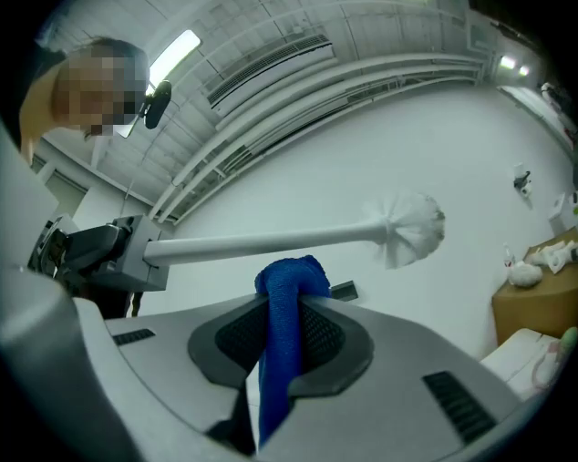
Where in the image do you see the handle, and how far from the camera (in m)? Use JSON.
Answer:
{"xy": [270, 241], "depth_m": 0.110}

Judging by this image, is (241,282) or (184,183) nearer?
(241,282)

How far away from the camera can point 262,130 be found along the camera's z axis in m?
1.16

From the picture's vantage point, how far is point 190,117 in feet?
3.48

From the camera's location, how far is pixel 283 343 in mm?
79

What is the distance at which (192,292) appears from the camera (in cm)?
126.2

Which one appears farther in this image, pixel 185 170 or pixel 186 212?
pixel 186 212

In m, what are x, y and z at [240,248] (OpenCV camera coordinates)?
(-0.039, 0.014, 0.105)

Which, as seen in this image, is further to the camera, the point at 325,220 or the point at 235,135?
the point at 235,135

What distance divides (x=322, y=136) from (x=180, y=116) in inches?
62.73

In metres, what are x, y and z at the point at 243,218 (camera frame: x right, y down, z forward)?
(-0.428, -0.120, 1.262)

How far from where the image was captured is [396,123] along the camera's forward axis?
869 mm

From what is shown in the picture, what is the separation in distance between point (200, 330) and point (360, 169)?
44.90 inches

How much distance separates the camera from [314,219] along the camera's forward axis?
934mm

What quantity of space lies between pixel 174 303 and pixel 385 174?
2.62m

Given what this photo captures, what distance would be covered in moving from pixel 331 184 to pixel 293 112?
0.84 metres

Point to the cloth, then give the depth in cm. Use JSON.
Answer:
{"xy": [285, 313], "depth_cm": 8.9}

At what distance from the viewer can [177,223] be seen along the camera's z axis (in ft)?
6.51

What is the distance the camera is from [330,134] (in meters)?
1.16
